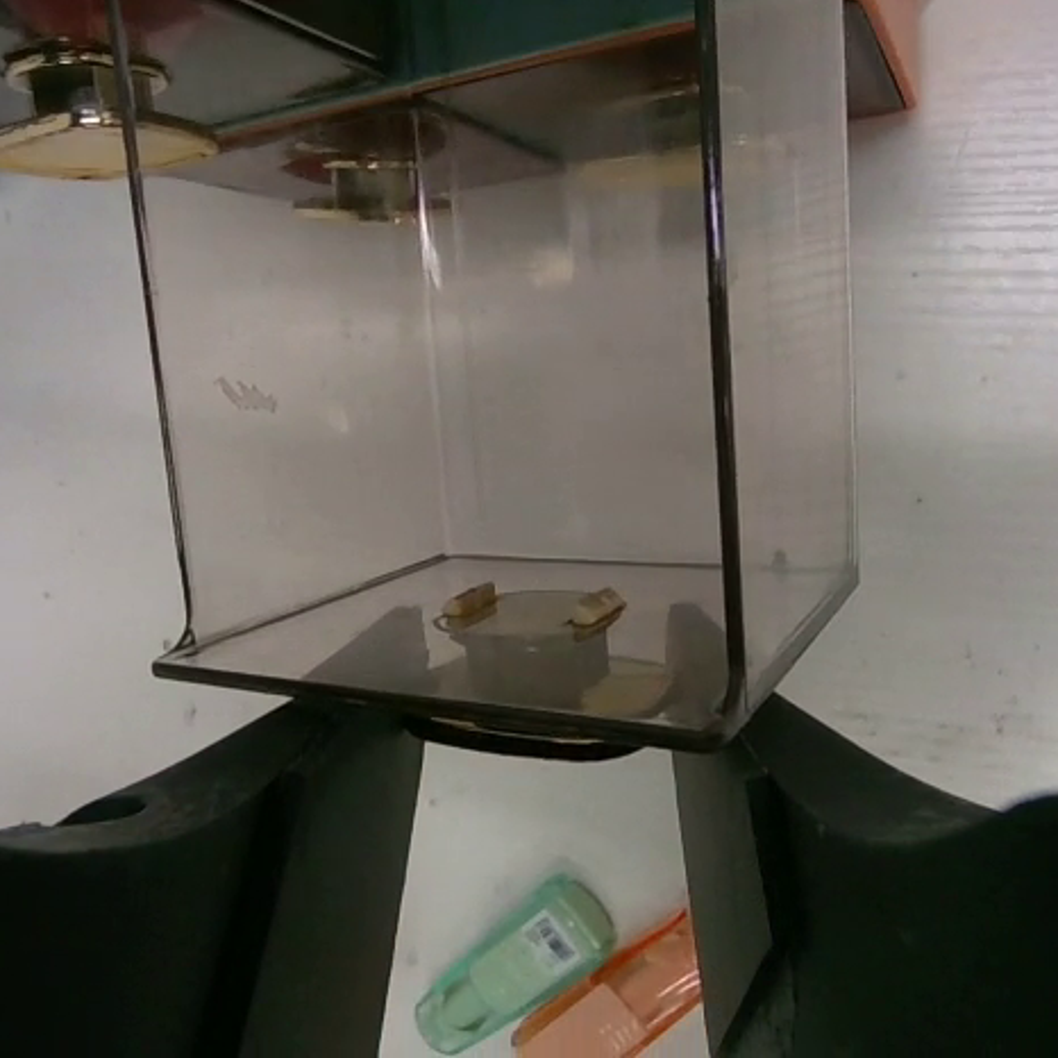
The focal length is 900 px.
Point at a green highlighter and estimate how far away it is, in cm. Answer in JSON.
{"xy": [559, 934], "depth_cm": 25.5}
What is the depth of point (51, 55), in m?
0.13
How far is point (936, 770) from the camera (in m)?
0.21
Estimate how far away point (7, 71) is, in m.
0.14
